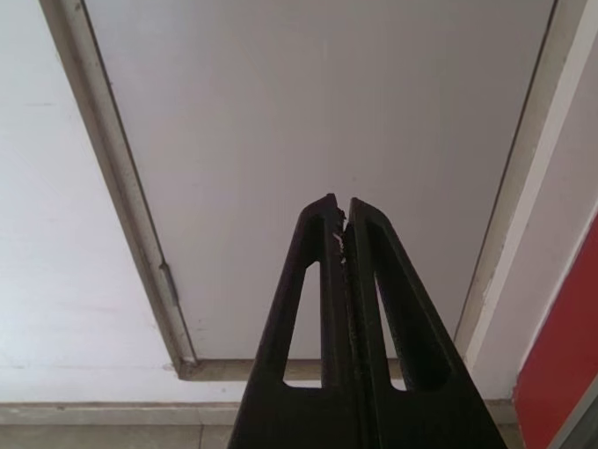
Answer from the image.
Pixel (338, 125) appears at a camera distance of 29 inches.
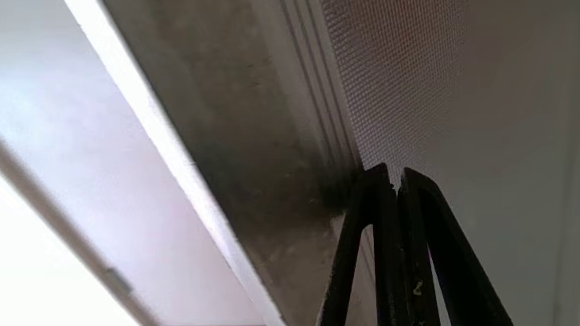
Pixel (83, 210) appears at a camera distance of 50 inches.
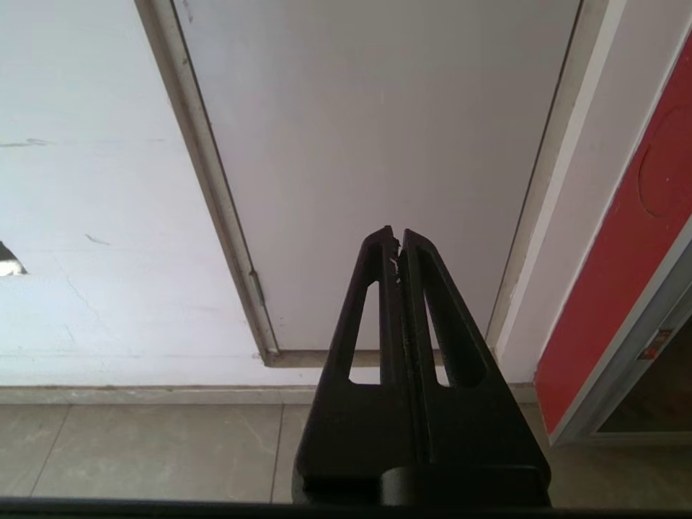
Pixel (575, 431) appears at a camera distance of 37 inches.
